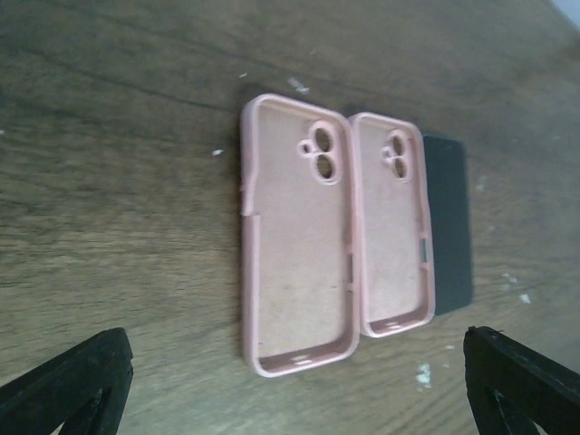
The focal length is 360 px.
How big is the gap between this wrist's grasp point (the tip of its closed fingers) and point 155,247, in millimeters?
97

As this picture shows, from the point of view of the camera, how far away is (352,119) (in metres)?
0.240

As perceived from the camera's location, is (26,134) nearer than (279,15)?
Yes

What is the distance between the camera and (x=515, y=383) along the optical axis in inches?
2.84

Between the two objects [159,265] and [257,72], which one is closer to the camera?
[159,265]

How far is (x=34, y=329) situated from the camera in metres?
0.135

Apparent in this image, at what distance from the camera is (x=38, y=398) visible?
2.45 inches

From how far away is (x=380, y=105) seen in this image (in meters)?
0.269

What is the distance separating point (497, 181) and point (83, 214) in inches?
15.26

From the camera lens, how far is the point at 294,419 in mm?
203

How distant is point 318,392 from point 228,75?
0.630 ft

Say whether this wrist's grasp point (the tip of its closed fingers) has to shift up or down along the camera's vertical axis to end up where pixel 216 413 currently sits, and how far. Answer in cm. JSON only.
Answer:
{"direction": "down", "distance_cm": 6.2}

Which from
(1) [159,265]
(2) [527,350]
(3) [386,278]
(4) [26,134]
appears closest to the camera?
(2) [527,350]

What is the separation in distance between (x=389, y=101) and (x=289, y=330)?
7.44 inches

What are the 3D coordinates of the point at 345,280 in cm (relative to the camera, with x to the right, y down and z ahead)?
(3.4, 3.9, 23.2)

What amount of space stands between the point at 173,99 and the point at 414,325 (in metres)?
0.217

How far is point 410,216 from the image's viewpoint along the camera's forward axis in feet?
0.899

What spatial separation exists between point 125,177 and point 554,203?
532 mm

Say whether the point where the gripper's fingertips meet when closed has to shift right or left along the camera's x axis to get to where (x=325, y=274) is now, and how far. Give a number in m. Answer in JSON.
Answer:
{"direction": "right", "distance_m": 0.020}

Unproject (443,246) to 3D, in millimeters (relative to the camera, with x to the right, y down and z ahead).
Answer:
(124, 22, 293)

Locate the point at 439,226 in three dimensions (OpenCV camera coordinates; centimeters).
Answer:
(12.0, 0.4, 29.1)

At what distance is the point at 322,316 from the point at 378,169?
0.368ft

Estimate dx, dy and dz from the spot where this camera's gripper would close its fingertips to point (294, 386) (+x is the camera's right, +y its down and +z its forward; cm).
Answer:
(0.0, 6.1, 11.0)

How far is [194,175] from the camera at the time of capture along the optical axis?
178 mm

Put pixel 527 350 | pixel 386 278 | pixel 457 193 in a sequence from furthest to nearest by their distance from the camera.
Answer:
pixel 457 193
pixel 386 278
pixel 527 350

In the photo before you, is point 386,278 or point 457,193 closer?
point 386,278

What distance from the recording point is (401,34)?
0.293m
